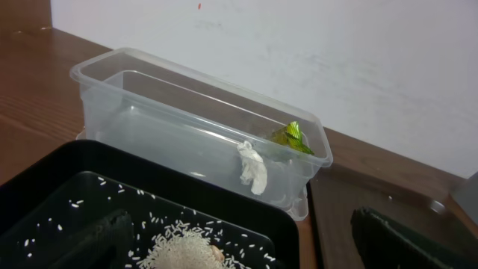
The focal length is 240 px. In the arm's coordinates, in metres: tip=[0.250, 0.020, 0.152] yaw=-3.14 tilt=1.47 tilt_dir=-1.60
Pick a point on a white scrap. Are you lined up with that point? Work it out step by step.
White scrap: pixel (255, 171)
Where the gripper would land, going straight down: below the image
Gap right in the image ≈ 0.054 m
Gap up in the image ≈ 0.166 m
Image right, in the arm's axes = (cos(yaw), sin(yaw)) = (cos(-3.14), sin(-3.14)) = (-1.000, -0.002)
Image up, in the arm's axes = (-sin(yaw), cos(yaw)) = (0.002, -1.000)
Move = gap right × image right + gap up × image up = 0.054 × (-1.000, -0.002) + 0.166 × (0.002, -1.000) = (-0.054, -0.166) m
Goal = tip + move = (0.250, 0.020) + (-0.054, -0.166) = (0.196, -0.146) m
Length of the move = √((-0.054)² + (-0.166)²) = 0.175 m
Lined up (within 0.02 m)? 0.175 ≥ 0.02, so no
